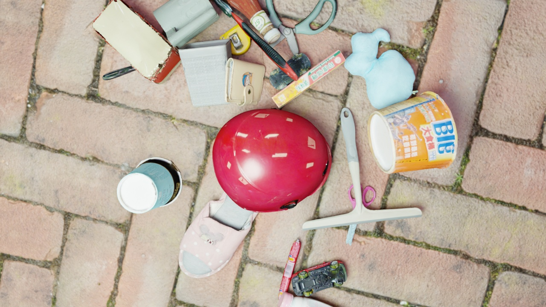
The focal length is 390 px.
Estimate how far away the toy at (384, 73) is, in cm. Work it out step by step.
Opposite edges: (356, 33), (403, 101)
Real size across the view: about 16.5 cm
Size in the image = sqrt((403 - 356)^2 + (101 - 33)^2) = 83 px
Distance from the camera = focal length * real size / size in the image = 390 * 16.5 / 83 = 77.5 cm
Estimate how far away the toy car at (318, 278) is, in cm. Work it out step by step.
Opposite edges: (292, 288), (346, 270)
Real size across the view: about 12.0 cm
Size in the image = sqrt((346 - 292)^2 + (288 - 270)^2) = 57 px
Distance from the camera = focal length * real size / size in the image = 390 * 12.0 / 57 = 82.1 cm
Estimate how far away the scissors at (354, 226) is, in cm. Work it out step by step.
Opposite edges: (352, 184), (350, 245)
Real size across the view: about 12.8 cm
Size in the image = sqrt((352 - 350)^2 + (245 - 184)^2) = 61 px
Distance from the camera = focal length * real size / size in the image = 390 * 12.8 / 61 = 81.8 cm
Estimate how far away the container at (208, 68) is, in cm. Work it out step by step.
Opposite edges: (203, 41), (203, 106)
Real size across the view: about 12.8 cm
Size in the image = 106 - 41 = 65 px
Distance from the camera = focal length * real size / size in the image = 390 * 12.8 / 65 = 76.8 cm
